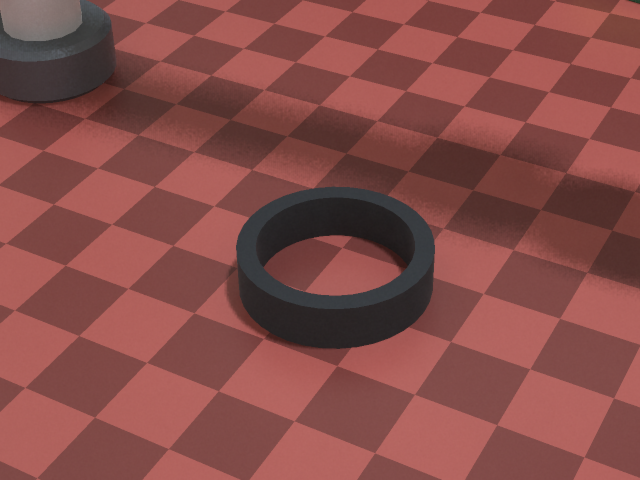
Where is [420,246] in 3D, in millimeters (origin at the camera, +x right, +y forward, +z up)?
(48, 572, -3)

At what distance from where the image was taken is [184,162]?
2.214ft

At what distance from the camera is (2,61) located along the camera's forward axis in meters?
0.711

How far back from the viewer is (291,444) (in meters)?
0.506

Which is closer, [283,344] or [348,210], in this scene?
[283,344]

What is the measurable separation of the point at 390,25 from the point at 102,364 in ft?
1.159

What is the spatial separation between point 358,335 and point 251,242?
72 mm

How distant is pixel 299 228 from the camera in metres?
0.611

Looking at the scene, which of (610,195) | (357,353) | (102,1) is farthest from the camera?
(102,1)

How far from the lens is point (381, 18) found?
2.650ft

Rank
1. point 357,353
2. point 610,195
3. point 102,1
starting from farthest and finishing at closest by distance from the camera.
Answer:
point 102,1 > point 610,195 > point 357,353

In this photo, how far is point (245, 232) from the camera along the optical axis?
583mm

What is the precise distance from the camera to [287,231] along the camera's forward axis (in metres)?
0.607

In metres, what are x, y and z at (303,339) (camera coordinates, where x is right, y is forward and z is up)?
(-0.008, 0.552, -0.046)

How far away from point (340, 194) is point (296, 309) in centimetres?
8.7

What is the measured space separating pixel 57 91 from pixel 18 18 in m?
0.048

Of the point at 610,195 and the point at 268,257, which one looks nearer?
the point at 268,257

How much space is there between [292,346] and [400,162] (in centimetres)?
16.0

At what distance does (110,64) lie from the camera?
74.2 centimetres

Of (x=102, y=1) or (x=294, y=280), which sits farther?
(x=102, y=1)

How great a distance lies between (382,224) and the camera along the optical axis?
1.983 feet

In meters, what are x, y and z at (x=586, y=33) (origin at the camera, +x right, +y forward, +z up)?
(0.174, 0.786, 0.135)

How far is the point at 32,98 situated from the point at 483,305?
0.312 m
